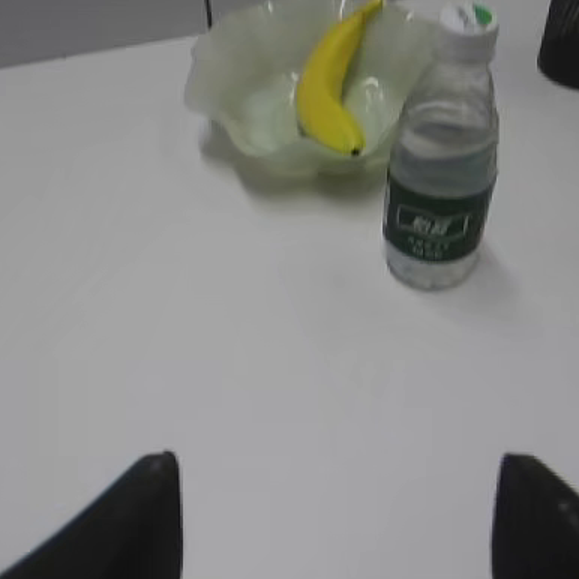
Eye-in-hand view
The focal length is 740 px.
After mirroring the image left-to-right, would the bottle at pixel <443, 167> sit to the right or left of the banana?
Answer:
Left.
Starting your eye at the bottle at pixel <443, 167> in the image and moving it to the banana, does your gaze move right or left?
Answer:
Left.
